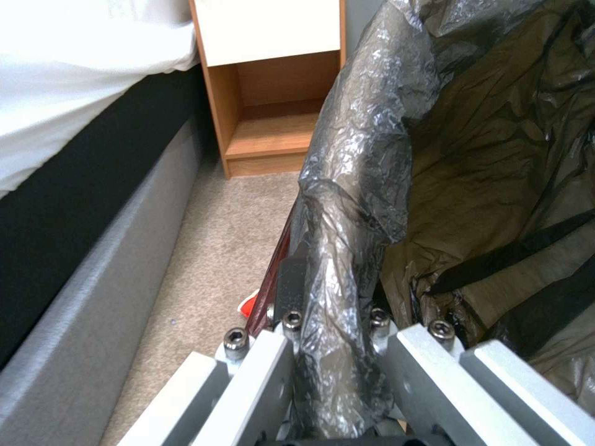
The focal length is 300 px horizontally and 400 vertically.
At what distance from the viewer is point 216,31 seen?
74.2 cm

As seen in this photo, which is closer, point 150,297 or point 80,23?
point 80,23

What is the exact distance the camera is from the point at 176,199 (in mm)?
744

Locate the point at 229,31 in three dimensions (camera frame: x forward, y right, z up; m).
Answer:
(0.741, -0.164, 0.353)

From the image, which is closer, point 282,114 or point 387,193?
point 387,193

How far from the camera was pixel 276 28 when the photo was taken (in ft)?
2.407

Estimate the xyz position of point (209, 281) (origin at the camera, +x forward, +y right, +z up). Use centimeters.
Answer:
(71.0, -20.1, -10.0)

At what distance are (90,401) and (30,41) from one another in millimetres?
382

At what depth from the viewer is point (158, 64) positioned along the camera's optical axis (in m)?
0.634

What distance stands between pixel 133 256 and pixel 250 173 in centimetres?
46.8

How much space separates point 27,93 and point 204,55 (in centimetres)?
45.0

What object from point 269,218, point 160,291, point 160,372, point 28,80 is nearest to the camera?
point 28,80

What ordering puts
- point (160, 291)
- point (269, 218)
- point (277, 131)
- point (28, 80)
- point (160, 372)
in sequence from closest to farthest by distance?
point (28, 80) → point (160, 372) → point (160, 291) → point (269, 218) → point (277, 131)

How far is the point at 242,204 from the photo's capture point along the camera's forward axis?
88.0 cm

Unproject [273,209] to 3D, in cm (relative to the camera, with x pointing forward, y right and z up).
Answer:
(86.0, -6.5, 3.3)

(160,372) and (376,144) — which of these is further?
(160,372)

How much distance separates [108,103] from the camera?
1.728ft

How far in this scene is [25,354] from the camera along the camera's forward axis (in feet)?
1.266

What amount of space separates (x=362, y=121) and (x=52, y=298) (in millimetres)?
493

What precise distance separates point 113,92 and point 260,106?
66.7cm

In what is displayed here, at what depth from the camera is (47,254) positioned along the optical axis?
1.386ft

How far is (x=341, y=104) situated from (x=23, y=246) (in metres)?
0.458

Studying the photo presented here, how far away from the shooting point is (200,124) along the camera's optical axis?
0.896 metres
